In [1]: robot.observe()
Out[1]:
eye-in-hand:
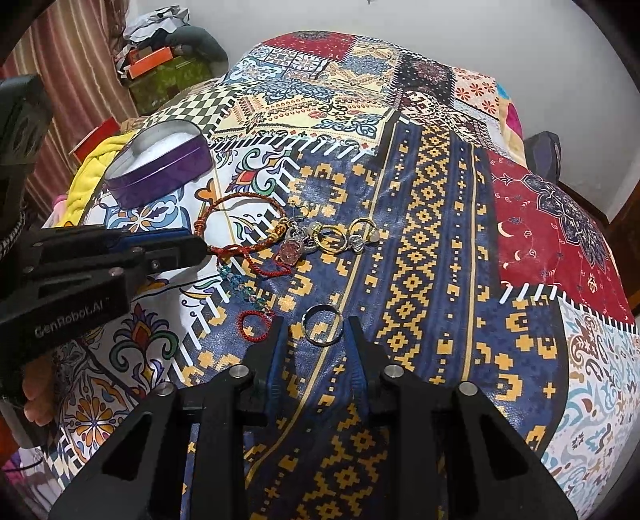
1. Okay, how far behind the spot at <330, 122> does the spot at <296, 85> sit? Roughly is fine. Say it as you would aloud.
five centimetres
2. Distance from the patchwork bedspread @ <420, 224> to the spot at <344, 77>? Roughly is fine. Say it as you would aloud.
forty-eight centimetres
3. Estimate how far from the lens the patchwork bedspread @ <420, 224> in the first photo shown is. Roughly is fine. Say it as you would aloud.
fifteen centimetres
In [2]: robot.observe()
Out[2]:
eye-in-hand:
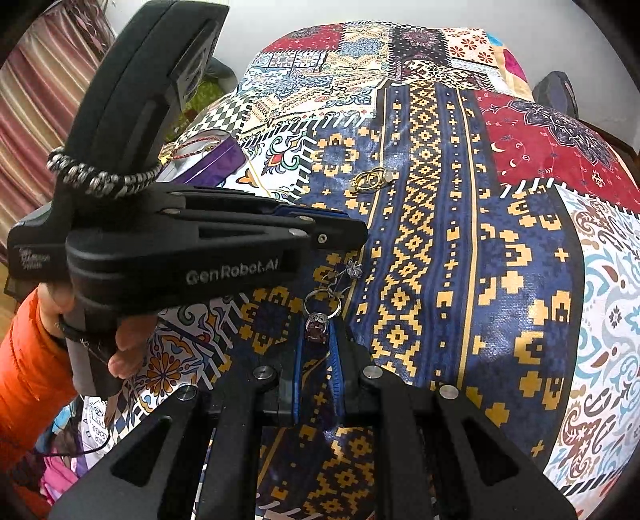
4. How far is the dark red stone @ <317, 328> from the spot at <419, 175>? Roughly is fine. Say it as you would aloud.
thirteen centimetres
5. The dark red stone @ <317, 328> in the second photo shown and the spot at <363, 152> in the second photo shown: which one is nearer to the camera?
the dark red stone @ <317, 328> in the second photo shown
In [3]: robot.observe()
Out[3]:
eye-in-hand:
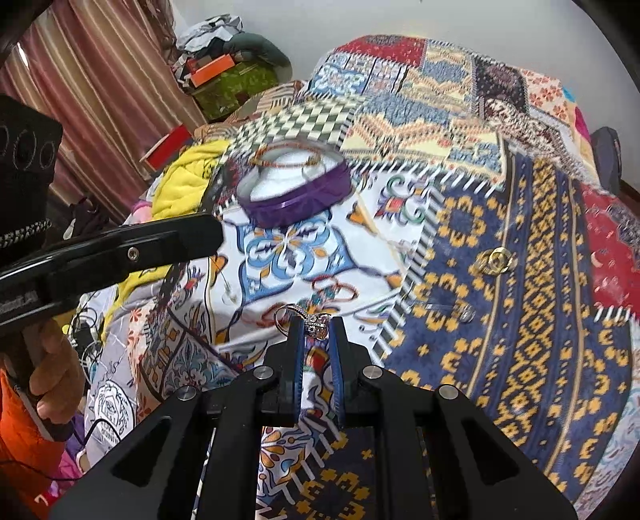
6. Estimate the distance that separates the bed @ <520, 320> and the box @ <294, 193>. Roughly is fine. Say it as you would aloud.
nineteen centimetres
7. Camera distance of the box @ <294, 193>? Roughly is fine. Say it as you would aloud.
nineteen centimetres
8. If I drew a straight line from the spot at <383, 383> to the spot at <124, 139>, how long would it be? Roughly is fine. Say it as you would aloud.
one hundred ninety-eight centimetres
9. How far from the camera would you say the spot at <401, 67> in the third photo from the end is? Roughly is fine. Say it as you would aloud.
forty-three centimetres
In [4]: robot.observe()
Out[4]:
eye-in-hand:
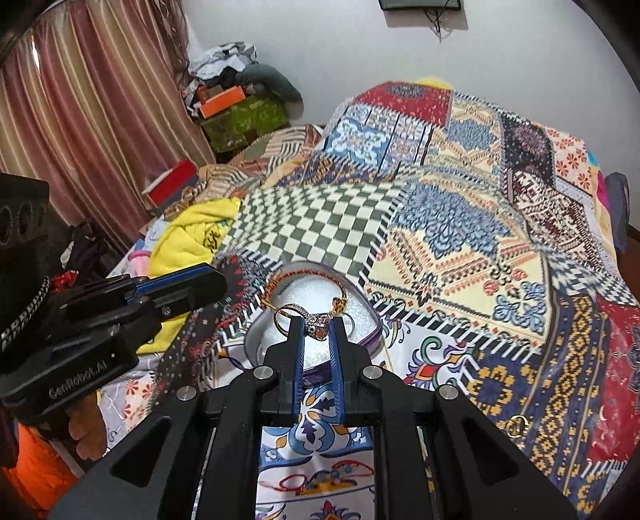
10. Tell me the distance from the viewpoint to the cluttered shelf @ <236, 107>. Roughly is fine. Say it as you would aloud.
one hundred twenty-three centimetres
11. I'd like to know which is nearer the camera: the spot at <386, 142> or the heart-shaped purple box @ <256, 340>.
the heart-shaped purple box @ <256, 340>
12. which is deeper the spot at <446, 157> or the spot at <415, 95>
the spot at <415, 95>
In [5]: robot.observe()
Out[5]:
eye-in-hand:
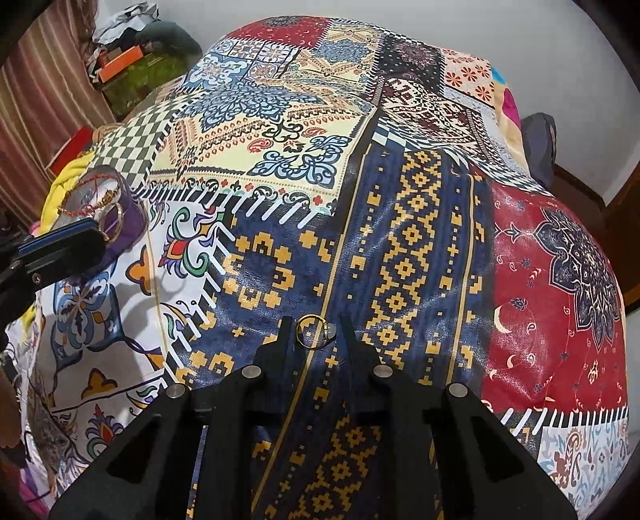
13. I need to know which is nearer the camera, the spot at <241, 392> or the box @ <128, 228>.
the spot at <241, 392>
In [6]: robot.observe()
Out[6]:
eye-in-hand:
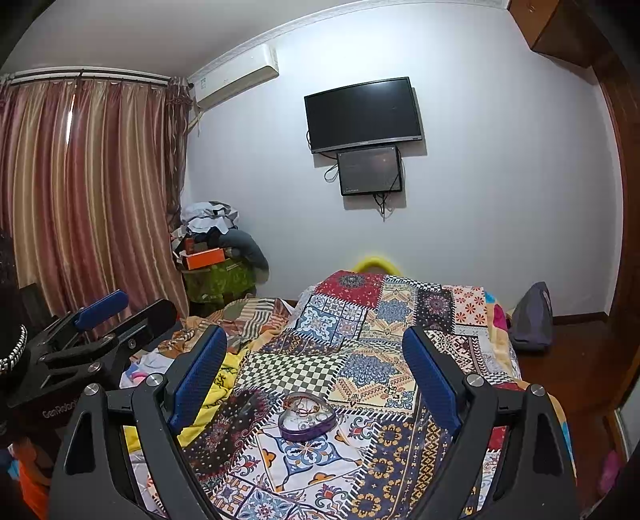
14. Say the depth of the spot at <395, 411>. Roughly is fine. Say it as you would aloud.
thirty-seven centimetres
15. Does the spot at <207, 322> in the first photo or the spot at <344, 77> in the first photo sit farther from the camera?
the spot at <344, 77> in the first photo
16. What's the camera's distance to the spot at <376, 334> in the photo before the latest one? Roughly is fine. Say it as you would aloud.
twelve centimetres
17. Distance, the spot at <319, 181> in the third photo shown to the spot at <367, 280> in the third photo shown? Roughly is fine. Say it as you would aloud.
nine centimetres
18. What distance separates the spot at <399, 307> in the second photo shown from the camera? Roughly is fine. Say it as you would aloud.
eleven centimetres
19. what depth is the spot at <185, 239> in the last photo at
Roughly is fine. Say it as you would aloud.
one hundred seventy-nine centimetres
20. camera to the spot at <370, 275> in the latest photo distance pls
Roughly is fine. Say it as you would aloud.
one hundred one centimetres
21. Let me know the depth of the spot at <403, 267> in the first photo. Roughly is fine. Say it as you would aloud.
fourteen centimetres
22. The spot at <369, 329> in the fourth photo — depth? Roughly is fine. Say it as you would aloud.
sixteen centimetres
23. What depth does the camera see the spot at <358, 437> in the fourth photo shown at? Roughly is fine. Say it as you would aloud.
fourteen centimetres
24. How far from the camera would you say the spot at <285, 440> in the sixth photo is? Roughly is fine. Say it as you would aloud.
thirty-five centimetres
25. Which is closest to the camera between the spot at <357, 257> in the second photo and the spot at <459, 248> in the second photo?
the spot at <459, 248> in the second photo
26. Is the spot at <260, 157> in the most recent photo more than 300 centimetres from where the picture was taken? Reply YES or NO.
NO
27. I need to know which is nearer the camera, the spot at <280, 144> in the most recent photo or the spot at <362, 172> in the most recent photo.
the spot at <362, 172> in the most recent photo
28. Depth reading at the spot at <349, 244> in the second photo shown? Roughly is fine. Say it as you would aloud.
fourteen centimetres
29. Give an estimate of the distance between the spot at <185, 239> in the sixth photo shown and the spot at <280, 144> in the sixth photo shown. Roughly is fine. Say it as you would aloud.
one hundred five centimetres
